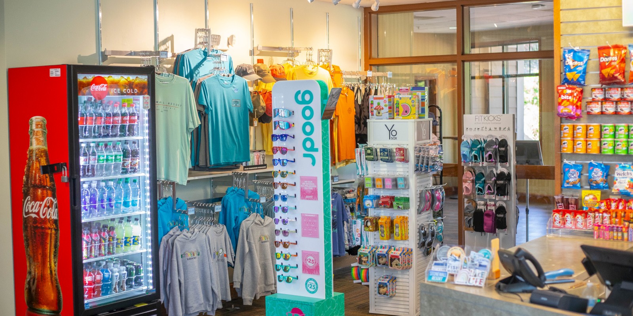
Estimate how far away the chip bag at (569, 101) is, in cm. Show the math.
Opposite edges: (569, 84), (570, 119)
Actual size ≈ 26.5 cm
Apparent size = √((570 - 569)² + (119 - 84)²) = 35 px
Focal length ≈ 620 px
Depth = focal length × actual size / apparent size = 620 × 26.5 / 35 = 469.4 cm
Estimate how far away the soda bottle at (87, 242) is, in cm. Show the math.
Opposite edges: (86, 226), (86, 259)
Actual size ≈ 25.2 cm
Apparent size = 259 - 226 = 33 px
Depth = focal length × actual size / apparent size = 620 × 25.2 / 33 = 473.5 cm
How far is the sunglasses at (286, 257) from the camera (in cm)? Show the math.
Opposite edges: (275, 254), (297, 256)
Actual size ≈ 17.1 cm
Apparent size = √((297 - 275)² + (256 - 254)²) = 22 px
Depth = focal length × actual size / apparent size = 620 × 17.1 / 22 = 481.9 cm
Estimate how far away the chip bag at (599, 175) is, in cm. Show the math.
Opposite edges: (599, 162), (599, 189)
Actual size ≈ 20.4 cm
Apparent size = 189 - 162 = 27 px
Depth = focal length × actual size / apparent size = 620 × 20.4 / 27 = 468.4 cm
